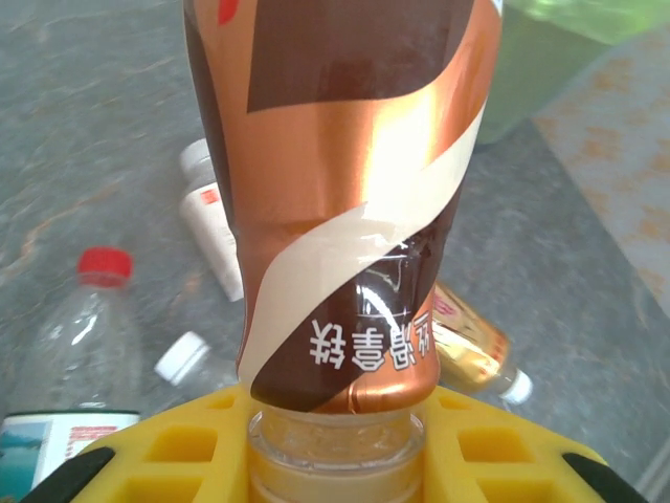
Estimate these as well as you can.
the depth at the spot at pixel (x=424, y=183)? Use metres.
I'd say 0.063 metres.
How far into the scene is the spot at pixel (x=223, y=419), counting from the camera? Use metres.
Roughly 0.073 metres from the viewpoint.
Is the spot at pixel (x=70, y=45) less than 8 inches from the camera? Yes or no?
no
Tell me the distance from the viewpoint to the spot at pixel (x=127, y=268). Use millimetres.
About 270 millimetres.
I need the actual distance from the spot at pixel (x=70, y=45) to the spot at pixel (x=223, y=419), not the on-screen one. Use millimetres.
Approximately 419 millimetres.
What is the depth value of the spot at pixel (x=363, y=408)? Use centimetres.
Its depth is about 6.6 centimetres.
